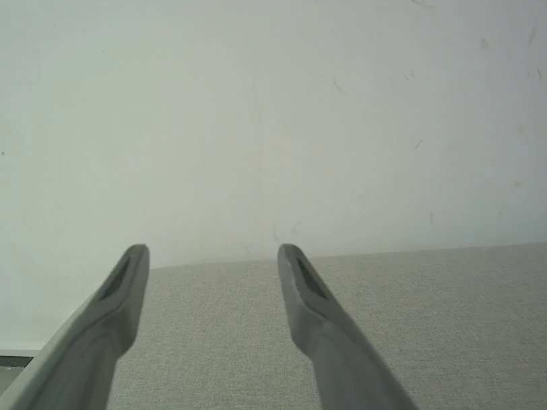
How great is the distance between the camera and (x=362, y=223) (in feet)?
2.017

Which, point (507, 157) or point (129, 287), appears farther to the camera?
point (507, 157)

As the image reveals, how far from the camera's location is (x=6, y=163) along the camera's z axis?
0.608 m

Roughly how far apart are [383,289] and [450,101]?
328mm

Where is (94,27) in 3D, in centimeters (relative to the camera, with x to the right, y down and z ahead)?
(-29.4, -29.5, 52.3)

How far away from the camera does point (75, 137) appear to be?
586mm

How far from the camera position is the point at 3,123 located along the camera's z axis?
0.580 meters

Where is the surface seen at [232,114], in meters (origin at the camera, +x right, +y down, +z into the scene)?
(-0.071, -0.151, 0.563)

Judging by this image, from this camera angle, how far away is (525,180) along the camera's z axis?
22.54 inches

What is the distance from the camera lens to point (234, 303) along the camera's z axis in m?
0.385

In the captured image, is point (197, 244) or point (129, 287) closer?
point (129, 287)

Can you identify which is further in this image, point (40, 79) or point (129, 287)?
point (40, 79)

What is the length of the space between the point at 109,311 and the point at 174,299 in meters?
0.367

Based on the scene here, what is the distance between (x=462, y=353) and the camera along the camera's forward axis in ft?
0.927

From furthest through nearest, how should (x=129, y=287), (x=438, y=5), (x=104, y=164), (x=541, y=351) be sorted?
(x=104, y=164), (x=438, y=5), (x=541, y=351), (x=129, y=287)

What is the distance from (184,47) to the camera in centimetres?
53.1

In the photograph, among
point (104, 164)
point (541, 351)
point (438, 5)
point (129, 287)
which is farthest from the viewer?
point (104, 164)

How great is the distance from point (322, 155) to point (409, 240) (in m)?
0.219

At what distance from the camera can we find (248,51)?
20.89 inches

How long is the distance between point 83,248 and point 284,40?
572mm

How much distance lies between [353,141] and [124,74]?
1.312 feet

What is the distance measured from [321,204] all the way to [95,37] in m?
0.477

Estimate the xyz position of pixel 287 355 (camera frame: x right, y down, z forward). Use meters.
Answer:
(0.012, 0.138, 0.297)
